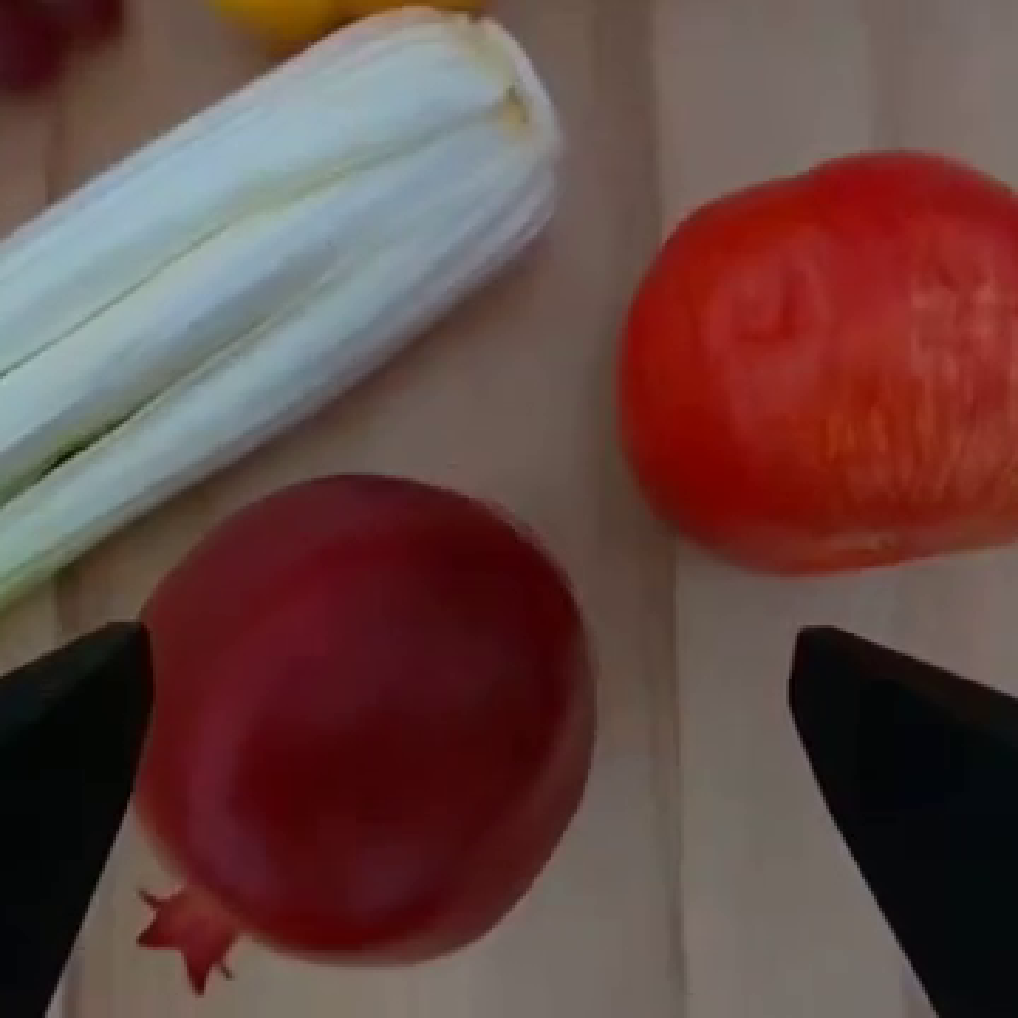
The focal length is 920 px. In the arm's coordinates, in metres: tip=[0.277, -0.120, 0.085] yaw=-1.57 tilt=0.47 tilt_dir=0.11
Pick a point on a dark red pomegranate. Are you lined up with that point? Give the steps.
Dark red pomegranate: pixel (360, 708)
Where the gripper would land: (479, 652)
Gap right in the image ≈ -0.020 m
Gap up in the image ≈ -0.006 m
Image right, in the arm's axes = (cos(yaw), sin(yaw)) = (cos(-1.57), sin(-1.57)) = (0.001, -1.000)
Image up, in the arm's axes = (-sin(yaw), cos(yaw)) = (1.000, 0.001)
Move = gap right × image right + gap up × image up = -0.020 × (0.001, -1.000) + (-0.006) × (1.000, 0.001) = (-0.006, 0.020) m
Goal = tip + move = (0.277, -0.120) + (-0.006, 0.020) = (0.271, -0.100) m
Distance to move = √((-0.006)² + 0.020²) = 0.021 m
Lined up (within 0.02 m)? 0.021 ≥ 0.02, so no
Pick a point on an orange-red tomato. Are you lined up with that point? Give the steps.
Orange-red tomato: pixel (869, 354)
Where the gripper would land: (479, 652)
Gap right in the image ≈ 0.055 m
Gap up in the image ≈ 0.044 m
Image right, in the arm's axes = (cos(yaw), sin(yaw)) = (cos(-1.57), sin(-1.57)) = (0.001, -1.000)
Image up, in the arm's axes = (-sin(yaw), cos(yaw)) = (1.000, 0.001)
Move = gap right × image right + gap up × image up = 0.055 × (0.001, -1.000) + 0.044 × (1.000, 0.001) = (0.044, -0.055) m
Goal = tip + move = (0.277, -0.120) + (0.044, -0.055) = (0.321, -0.175) m
Distance to move = √(0.044² + (-0.055)²) = 0.070 m
Lined up (within 0.02 m)? 0.070 ≥ 0.02, so no
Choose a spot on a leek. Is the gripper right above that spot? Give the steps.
Leek: pixel (35, 397)
Where the gripper would land: (479, 652)
Gap right in the image ≈ -0.083 m
Gap up in the image ≈ 0.049 m
Image right, in the arm's axes = (cos(yaw), sin(yaw)) = (cos(-1.57), sin(-1.57)) = (0.001, -1.000)
Image up, in the arm's axes = (-sin(yaw), cos(yaw)) = (1.000, 0.001)
Move = gap right × image right + gap up × image up = -0.083 × (0.001, -1.000) + 0.049 × (1.000, 0.001) = (0.049, 0.083) m
Goal = tip + move = (0.277, -0.120) + (0.049, 0.083) = (0.326, -0.037) m
Distance to move = √(0.049² + 0.083²) = 0.096 m
Lined up (within 0.02 m)? 0.096 ≥ 0.02, so no
